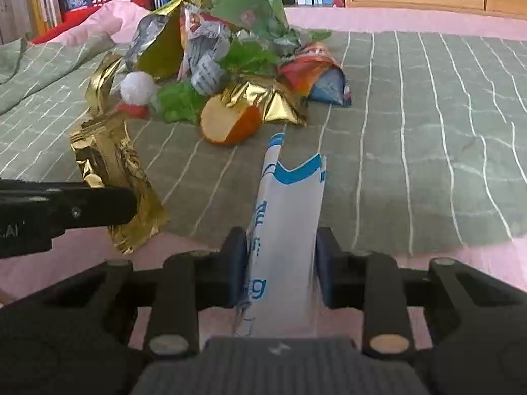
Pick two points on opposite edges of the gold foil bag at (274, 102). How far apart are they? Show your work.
Real size ≈ 6.4 cm
Edge pixels: (231, 83), (306, 117)
Size in the image = √((306 - 231)² + (117 - 83)²) = 82 px
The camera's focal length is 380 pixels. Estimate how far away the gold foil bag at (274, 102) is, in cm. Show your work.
Distance = focal length · real size / size in the image = 380 · 6.4 / 82 = 29.7 cm
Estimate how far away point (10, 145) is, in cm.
30.8
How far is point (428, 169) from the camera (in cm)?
22.8
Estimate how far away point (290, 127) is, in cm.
28.6
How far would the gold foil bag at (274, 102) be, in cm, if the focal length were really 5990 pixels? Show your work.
Distance = focal length · real size / size in the image = 5990 · 6.4 / 82 = 467.5 cm
